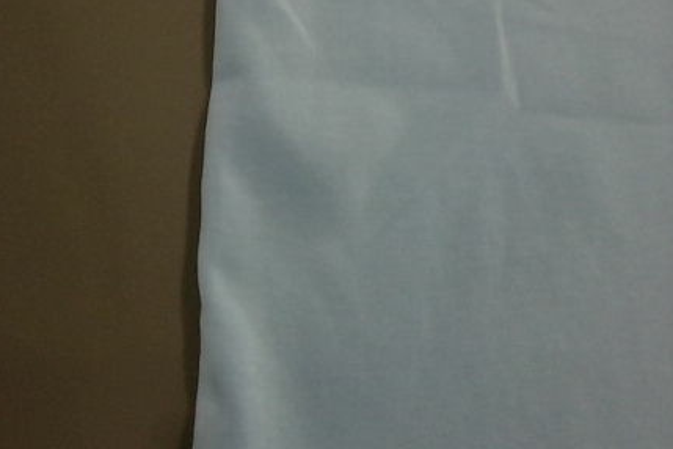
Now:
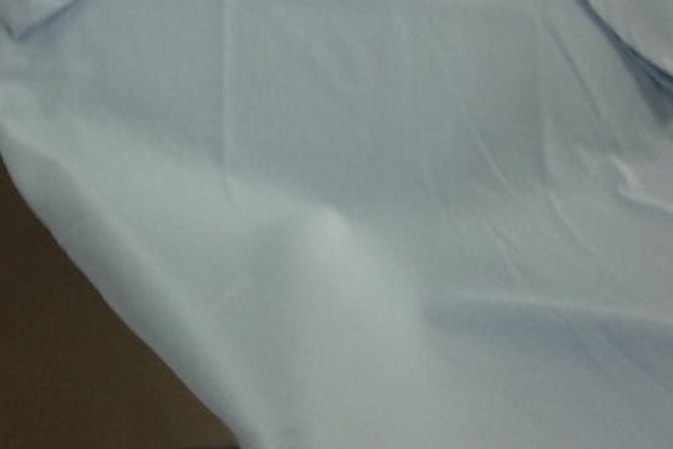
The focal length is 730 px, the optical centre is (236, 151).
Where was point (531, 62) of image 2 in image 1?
out of view
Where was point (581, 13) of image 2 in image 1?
out of view
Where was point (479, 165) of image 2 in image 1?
out of view
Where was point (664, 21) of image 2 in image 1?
out of view
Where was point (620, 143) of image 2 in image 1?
out of view
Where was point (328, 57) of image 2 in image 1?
out of view
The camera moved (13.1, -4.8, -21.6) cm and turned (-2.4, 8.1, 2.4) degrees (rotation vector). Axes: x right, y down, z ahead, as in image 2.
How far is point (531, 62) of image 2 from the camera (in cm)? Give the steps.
In image 1: out of view, so can't triangulate
Estimated depth ≈ 52.0 cm
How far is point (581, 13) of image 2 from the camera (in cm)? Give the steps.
In image 1: out of view, so can't triangulate
Estimated depth ≈ 54.1 cm
